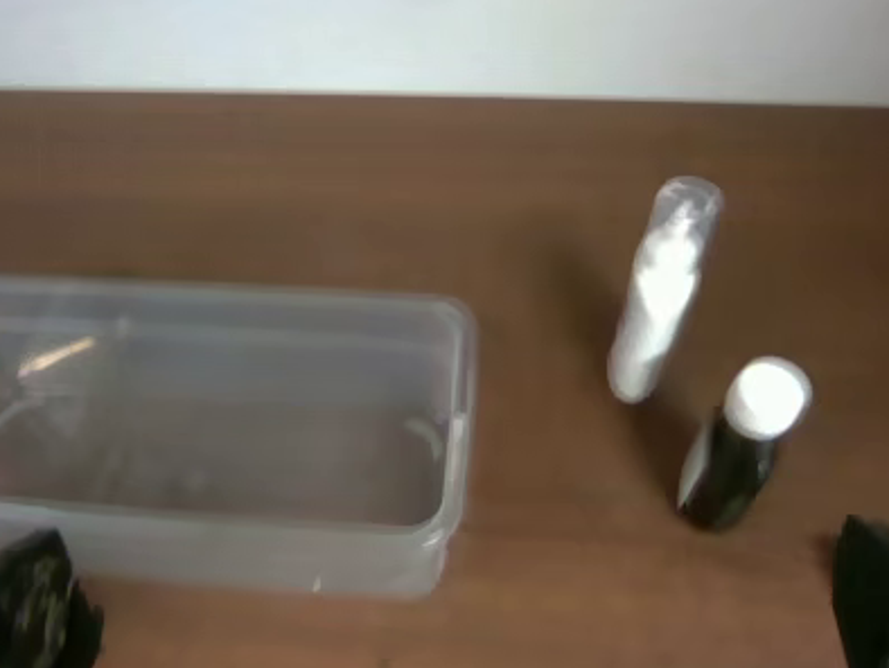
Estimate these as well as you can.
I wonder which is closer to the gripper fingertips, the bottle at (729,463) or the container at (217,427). the bottle
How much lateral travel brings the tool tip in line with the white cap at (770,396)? right: 15.2 cm
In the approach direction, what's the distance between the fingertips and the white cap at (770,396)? 20.7 cm
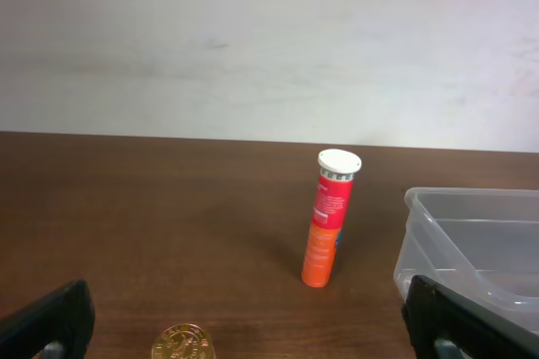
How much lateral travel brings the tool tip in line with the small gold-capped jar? left: 5.4 cm
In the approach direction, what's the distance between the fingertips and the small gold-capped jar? 10.4 cm
